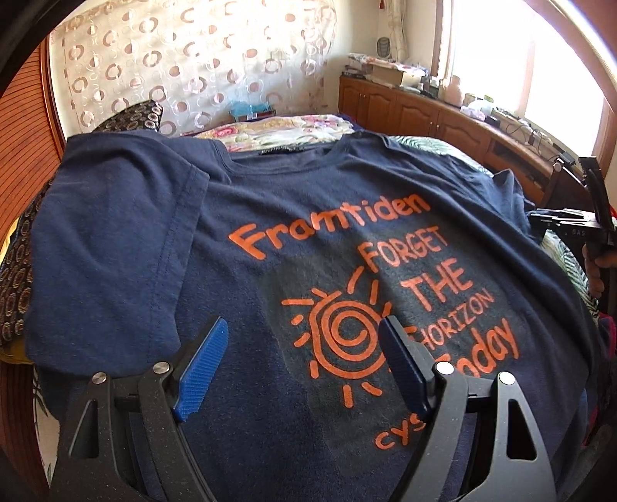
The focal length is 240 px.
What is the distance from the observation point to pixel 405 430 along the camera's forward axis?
0.096 metres

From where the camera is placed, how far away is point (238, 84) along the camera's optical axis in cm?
146.1

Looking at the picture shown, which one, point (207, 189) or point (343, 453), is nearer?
point (343, 453)

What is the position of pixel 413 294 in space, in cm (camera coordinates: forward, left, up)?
(15.5, -7.8, -2.4)

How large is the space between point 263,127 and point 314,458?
1.341 metres

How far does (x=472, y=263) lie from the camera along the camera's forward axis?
0.575 ft

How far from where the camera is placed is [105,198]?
116 mm

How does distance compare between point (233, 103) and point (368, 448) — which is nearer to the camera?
point (368, 448)

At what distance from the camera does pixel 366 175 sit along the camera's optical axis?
9.83 inches

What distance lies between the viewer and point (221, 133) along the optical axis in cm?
108.7

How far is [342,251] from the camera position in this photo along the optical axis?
0.585 ft

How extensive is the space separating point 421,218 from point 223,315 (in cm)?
19.5

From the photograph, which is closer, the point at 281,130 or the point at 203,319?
the point at 203,319

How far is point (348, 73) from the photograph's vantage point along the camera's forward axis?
162.2cm

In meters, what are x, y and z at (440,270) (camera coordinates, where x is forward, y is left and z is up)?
(0.169, -0.111, -0.008)

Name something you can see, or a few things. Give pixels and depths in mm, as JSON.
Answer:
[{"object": "navy-blue cotton T-shirt", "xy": [239, 239], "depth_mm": 181}, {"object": "orange sun graphic", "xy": [347, 344], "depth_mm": 133}]

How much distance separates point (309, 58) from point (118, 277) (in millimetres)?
2168

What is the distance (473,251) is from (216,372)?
0.233 metres
